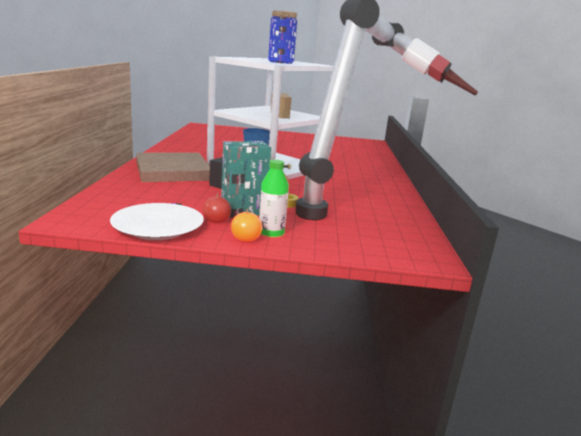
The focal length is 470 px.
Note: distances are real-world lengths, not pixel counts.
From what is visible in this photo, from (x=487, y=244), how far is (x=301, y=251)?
34.2 centimetres

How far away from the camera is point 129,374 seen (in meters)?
1.546

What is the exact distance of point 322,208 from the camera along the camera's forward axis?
109.7 centimetres

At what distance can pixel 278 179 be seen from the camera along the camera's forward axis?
95.7 centimetres

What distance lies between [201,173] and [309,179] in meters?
0.369

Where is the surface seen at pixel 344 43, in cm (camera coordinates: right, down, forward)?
(11.4, -37.0, 100.4)

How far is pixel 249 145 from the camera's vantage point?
3.435 ft

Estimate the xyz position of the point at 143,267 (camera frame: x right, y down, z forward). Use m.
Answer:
(-0.699, 0.236, 2.233)

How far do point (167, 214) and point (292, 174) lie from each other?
488 mm

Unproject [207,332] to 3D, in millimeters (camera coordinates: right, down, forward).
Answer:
(-320, 437, 1798)

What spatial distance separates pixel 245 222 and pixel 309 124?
0.578m

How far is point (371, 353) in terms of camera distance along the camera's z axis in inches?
69.73

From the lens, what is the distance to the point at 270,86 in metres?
1.592

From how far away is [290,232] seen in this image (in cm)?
102.6

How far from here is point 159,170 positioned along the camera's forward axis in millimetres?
1269

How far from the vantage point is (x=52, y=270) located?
5.195 feet

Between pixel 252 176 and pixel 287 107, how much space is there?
1.338ft

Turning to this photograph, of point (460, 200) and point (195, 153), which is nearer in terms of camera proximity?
point (460, 200)

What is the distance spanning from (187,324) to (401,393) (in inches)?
34.38
